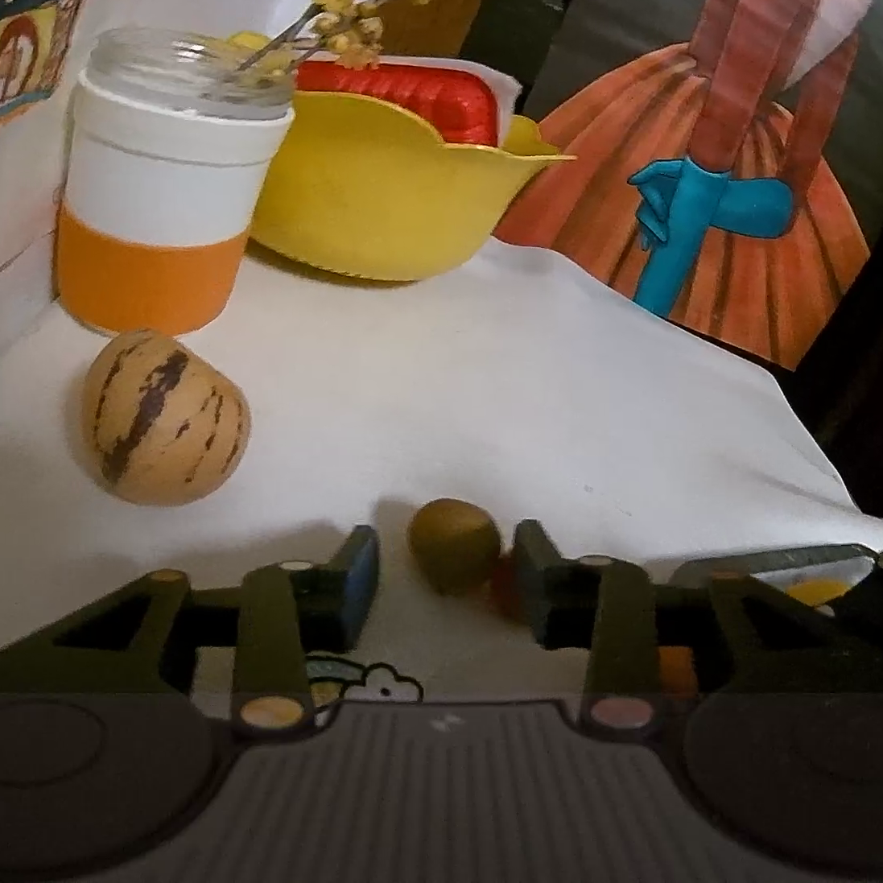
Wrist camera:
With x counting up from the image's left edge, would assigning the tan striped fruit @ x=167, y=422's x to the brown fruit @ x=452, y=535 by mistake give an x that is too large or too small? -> too small
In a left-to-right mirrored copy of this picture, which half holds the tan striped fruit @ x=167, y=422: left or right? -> right
